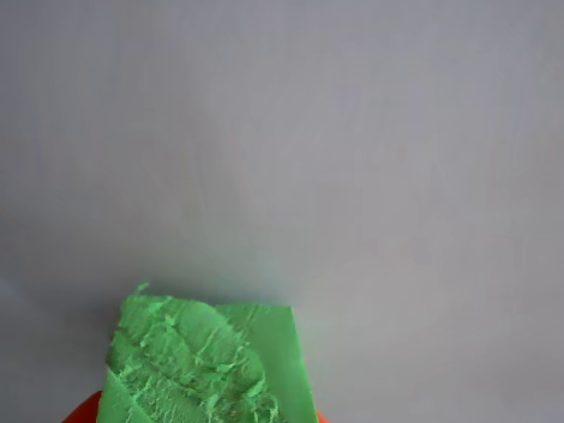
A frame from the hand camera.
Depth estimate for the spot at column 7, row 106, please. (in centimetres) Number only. 8.2
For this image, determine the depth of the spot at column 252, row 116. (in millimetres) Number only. 88
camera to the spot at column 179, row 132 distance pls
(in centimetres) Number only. 8.8
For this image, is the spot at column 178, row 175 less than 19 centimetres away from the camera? yes
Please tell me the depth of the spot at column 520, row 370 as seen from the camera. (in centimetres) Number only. 11.8
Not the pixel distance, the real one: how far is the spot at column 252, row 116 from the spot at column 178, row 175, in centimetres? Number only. 2.1
